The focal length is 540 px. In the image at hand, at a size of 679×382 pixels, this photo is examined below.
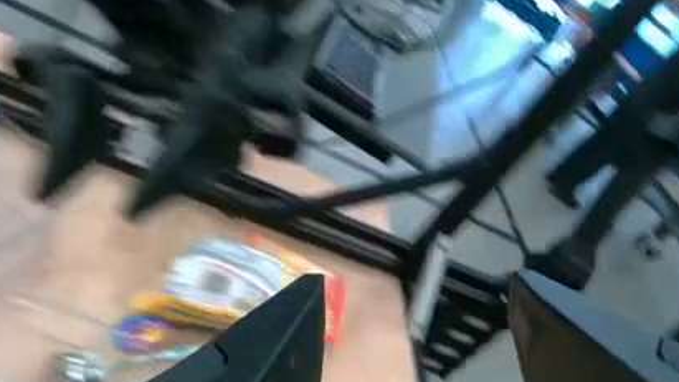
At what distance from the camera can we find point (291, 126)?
0.315 meters

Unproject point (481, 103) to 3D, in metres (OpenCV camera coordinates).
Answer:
(1.111, -0.683, 4.128)

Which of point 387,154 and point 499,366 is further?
point 499,366

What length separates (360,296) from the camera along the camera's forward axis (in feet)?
2.470

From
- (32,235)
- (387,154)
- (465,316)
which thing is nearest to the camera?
(32,235)

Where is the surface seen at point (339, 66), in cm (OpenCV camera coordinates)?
(0.1, -23.9, 103.8)

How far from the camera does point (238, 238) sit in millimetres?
708

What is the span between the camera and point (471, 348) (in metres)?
0.928

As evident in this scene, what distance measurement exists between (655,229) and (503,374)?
8.695 feet

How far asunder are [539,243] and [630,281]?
81.5 cm

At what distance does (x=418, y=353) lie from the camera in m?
0.732

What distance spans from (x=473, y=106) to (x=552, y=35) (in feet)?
3.434

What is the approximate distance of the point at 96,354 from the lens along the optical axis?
1.618 feet

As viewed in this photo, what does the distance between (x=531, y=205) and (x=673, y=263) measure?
1.607 meters

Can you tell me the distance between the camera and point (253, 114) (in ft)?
1.014

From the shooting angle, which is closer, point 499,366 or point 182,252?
point 182,252

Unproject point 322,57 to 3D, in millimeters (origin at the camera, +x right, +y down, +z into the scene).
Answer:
(-30, -257, 1031)

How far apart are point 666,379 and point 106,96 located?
0.325 meters

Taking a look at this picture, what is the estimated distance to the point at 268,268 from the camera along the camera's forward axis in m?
0.615

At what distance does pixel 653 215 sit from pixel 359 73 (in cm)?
390.3

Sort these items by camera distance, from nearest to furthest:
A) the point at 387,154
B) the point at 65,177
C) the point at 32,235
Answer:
the point at 65,177
the point at 32,235
the point at 387,154

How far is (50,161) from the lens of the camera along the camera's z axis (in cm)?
28.7
